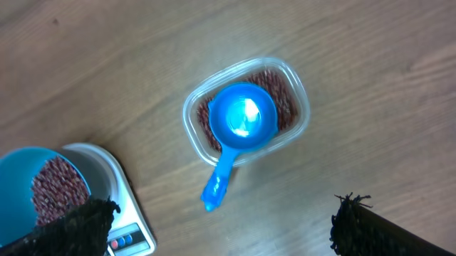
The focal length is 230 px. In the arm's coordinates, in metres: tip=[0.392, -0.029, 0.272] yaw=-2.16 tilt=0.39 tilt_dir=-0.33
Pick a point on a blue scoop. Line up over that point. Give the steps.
Blue scoop: pixel (243, 111)
Where the gripper would land: (242, 145)
Offset right in the image ≈ -0.001 m
Offset up in the image ≈ 0.044 m
Image right, in the arm's axes = (cos(yaw), sin(yaw)) = (cos(-2.16), sin(-2.16)) = (-0.556, -0.831)
Image up, in the arm's axes = (-sin(yaw), cos(yaw)) = (0.831, -0.556)
Move = offset right · image right + offset up · image up = -0.001 · (-0.556, -0.831) + 0.044 · (0.831, -0.556) = (0.037, -0.024) m
New position = tip + move = (0.392, -0.029) + (0.037, -0.024) = (0.429, -0.053) m
Length of the move = √(0.037² + (-0.024)²) = 0.044 m
Lined up to begin with (within 0.02 m)? 0.044 ≥ 0.02, so no
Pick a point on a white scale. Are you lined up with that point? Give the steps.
White scale: pixel (130, 238)
Where the gripper would land: (242, 145)
Offset right in the image ≈ -0.188 m
Offset up in the image ≈ -0.172 m
Image right, in the arm's axes = (cos(yaw), sin(yaw)) = (cos(-2.16), sin(-2.16)) = (-0.556, -0.831)
Image up, in the arm's axes = (-sin(yaw), cos(yaw)) = (0.831, -0.556)
Move = offset right · image right + offset up · image up = -0.188 · (-0.556, -0.831) + (-0.172) · (0.831, -0.556) = (-0.038, 0.252) m
New position = tip + move = (0.392, -0.029) + (-0.038, 0.252) = (0.354, 0.223) m
Length of the move = √((-0.038)² + 0.252²) = 0.255 m
Lined up (within 0.02 m)? 0.255 ≥ 0.02, so no
